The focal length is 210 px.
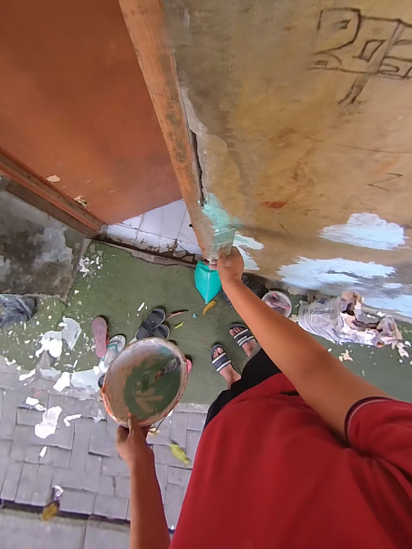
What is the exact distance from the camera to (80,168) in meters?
1.024

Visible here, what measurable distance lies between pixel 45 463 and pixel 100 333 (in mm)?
1051

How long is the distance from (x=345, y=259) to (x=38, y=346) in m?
1.862

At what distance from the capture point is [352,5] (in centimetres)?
17.0

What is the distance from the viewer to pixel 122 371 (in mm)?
693

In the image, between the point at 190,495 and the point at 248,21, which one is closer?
the point at 248,21

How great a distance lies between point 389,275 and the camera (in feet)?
2.255

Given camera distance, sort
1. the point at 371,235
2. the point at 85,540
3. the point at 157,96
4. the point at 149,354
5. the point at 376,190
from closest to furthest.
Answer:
the point at 157,96 < the point at 376,190 < the point at 371,235 < the point at 149,354 < the point at 85,540

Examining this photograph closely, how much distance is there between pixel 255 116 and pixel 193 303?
1170 millimetres

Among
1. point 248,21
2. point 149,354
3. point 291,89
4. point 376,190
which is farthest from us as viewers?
point 149,354

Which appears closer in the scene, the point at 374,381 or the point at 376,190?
the point at 376,190

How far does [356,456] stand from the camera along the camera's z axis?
0.203 meters

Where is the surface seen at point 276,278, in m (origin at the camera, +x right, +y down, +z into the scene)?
(0.421, 0.026, 1.269)

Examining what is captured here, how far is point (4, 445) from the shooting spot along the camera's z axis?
151.9 centimetres

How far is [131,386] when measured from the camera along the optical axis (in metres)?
0.763

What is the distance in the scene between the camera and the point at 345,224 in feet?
1.561

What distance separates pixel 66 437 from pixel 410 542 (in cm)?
195.8

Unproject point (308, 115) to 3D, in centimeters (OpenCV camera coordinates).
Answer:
(12.8, -19.9, 26.3)

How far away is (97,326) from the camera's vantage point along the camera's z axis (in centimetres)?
136.8

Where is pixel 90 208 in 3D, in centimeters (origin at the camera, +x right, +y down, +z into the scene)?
(-72.4, -41.2, 132.5)

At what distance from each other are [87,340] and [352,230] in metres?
1.572

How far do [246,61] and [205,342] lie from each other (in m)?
1.311

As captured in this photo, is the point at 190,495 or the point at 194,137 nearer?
the point at 190,495
